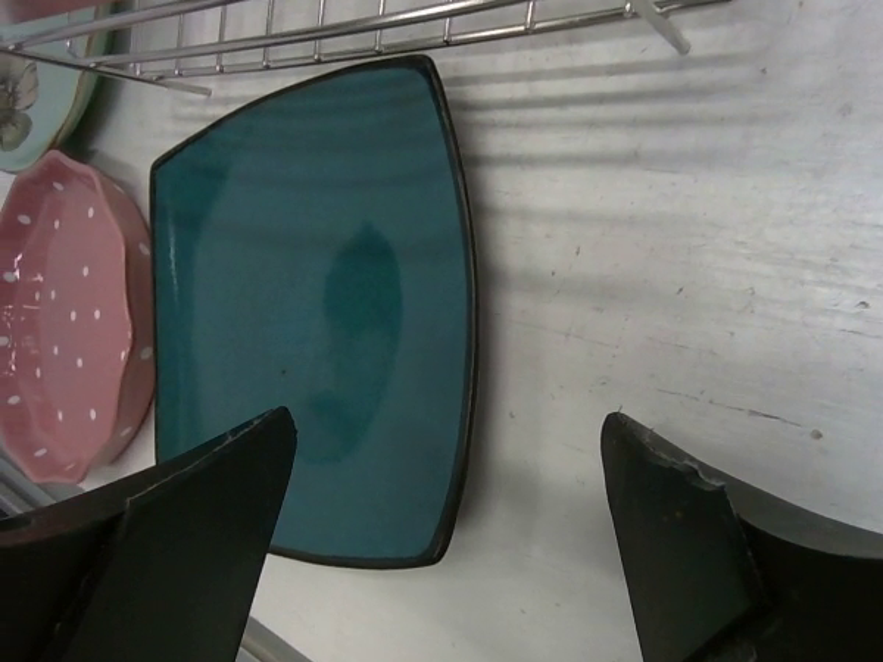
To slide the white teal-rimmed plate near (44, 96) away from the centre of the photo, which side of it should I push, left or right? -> right
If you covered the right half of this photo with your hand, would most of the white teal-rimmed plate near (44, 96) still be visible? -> yes
